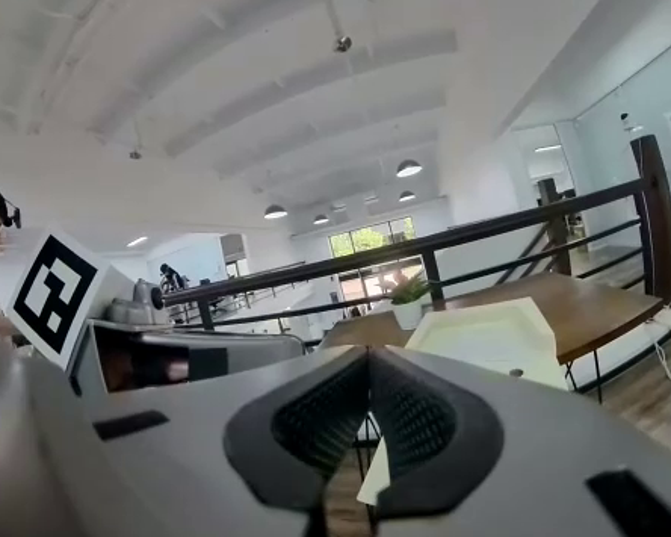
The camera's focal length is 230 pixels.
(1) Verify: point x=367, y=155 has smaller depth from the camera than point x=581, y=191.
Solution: No.
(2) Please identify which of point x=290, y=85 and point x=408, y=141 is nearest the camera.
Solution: point x=290, y=85
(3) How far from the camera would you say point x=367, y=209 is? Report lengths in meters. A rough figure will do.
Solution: 6.2
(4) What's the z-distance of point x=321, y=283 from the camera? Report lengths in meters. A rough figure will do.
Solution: 7.3
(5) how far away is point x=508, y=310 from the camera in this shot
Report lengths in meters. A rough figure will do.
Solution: 0.5
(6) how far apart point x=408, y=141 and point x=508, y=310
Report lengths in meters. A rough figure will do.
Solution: 5.5
